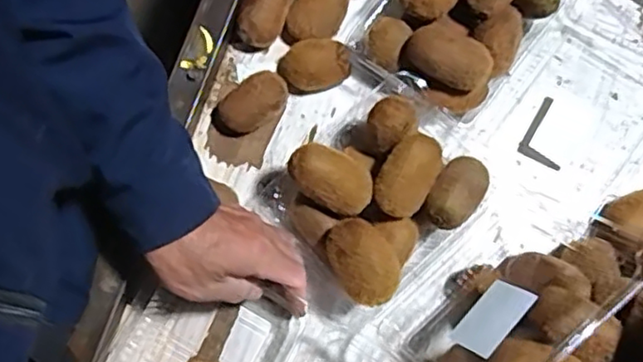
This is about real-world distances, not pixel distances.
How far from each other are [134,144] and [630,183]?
414 millimetres

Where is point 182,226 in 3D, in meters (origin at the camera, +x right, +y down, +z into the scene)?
(-0.096, 0.031, 0.441)

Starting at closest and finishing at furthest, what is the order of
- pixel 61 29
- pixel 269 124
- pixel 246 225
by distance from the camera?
pixel 61 29, pixel 246 225, pixel 269 124

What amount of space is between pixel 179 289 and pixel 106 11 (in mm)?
192

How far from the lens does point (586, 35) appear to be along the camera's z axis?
0.577 m

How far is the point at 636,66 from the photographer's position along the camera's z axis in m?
0.573

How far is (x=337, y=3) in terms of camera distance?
1.835 ft

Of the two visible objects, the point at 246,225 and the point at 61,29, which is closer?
the point at 61,29

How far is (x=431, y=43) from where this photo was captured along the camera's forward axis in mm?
502

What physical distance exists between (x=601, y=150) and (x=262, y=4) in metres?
0.322

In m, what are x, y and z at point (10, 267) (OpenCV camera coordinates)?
(-0.148, 0.041, 0.304)

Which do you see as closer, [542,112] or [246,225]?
[246,225]

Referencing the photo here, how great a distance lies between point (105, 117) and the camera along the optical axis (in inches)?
16.05

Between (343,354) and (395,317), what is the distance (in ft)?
0.174

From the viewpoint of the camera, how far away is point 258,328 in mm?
536

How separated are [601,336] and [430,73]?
0.231 meters

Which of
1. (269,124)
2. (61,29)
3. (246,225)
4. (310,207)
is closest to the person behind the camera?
(61,29)

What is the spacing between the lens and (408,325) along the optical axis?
0.534 meters

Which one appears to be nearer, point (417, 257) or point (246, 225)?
point (246, 225)

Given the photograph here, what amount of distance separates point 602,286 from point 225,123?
330 mm

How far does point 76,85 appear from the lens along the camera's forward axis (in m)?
0.398

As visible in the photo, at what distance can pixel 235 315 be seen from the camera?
1.763ft

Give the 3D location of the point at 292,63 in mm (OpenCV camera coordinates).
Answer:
(-25, -100, 547)
